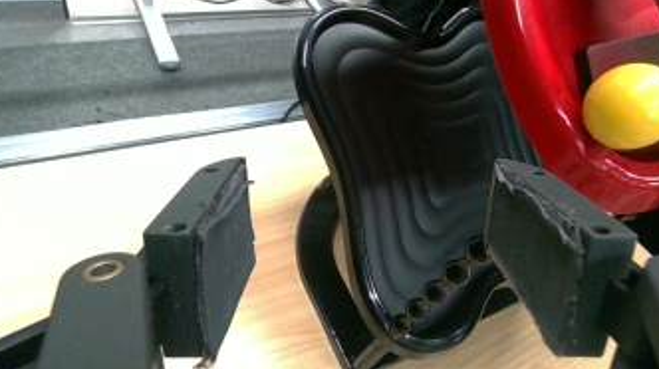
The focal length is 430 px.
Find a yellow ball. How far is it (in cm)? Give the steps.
Location: (634, 102)
Edge pixels: (634, 64), (634, 147)
Apparent span = 147 - 64 = 83 px
True span ≈ 3.0 cm
Distance = focal length × true span / apparent span = 430 × 3.0 / 83 = 15.5 cm
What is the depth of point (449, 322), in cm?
35.2
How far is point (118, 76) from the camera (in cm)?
141.0
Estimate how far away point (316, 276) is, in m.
0.445
